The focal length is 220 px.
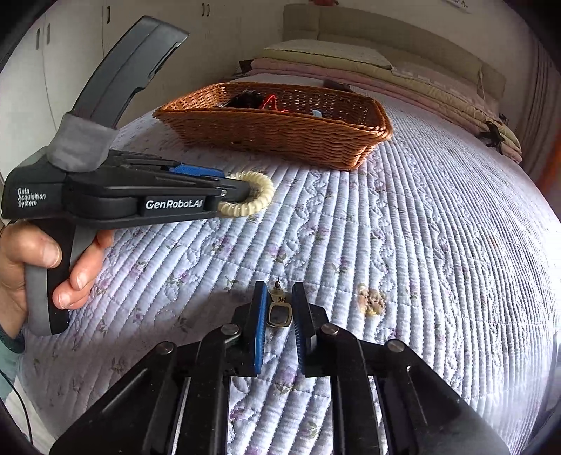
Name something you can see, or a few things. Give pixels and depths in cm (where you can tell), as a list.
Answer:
- quilted floral bedspread (421,245): 16.0 cm
- small gold-framed pendant (279,313): 11.5 cm
- wicker basket (281,133): 20.1 cm
- cream spiral hair tie (258,200)

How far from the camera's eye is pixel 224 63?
1.427 metres

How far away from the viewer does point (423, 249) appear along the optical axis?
0.514 feet

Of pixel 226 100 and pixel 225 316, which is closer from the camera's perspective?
pixel 225 316

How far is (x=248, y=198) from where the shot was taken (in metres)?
0.179

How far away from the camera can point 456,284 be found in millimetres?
133

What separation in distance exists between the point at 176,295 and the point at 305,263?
89 mm

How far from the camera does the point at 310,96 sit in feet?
0.972

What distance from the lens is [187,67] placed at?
1.101 metres

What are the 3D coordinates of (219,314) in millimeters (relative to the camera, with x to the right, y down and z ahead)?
(-36, 49, 119)

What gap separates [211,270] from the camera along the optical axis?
0.139 metres

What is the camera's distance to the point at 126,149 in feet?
0.886

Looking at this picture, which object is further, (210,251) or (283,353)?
(210,251)

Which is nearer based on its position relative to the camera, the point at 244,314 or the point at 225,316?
the point at 244,314

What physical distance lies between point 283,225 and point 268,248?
0.082 ft

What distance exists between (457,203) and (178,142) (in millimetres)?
402

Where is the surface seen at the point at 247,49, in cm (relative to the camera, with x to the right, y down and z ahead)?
(-30.1, -169.2, 143.1)

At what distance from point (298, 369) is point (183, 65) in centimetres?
172.5
